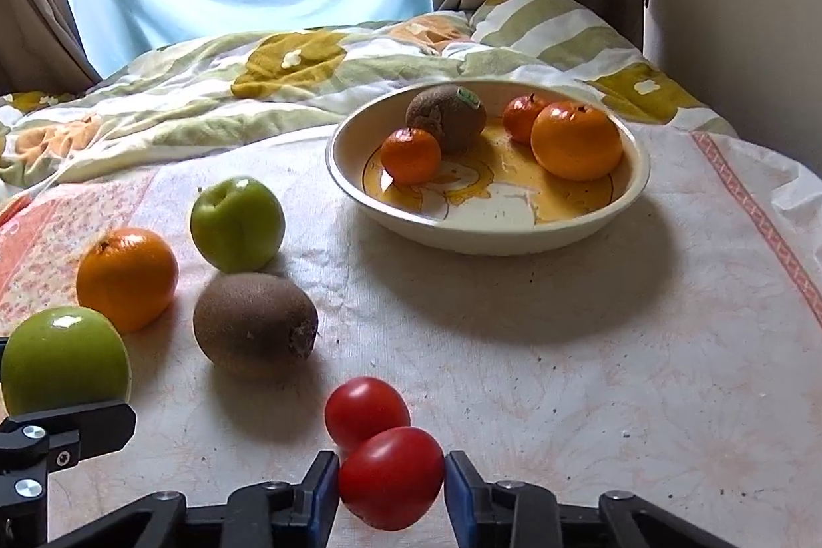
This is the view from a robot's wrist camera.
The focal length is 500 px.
[request] If you set the kiwi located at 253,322 next to the red tomato located at 393,478 on a table, which would be smaller?
[reply] the red tomato
[request] Starting from the green apple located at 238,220, which way in the image do you go to reach the red tomato located at 393,478: up or down?
[reply] down
[request] in the image, relative to the red tomato located at 393,478, is the kiwi left or right?
[reply] left
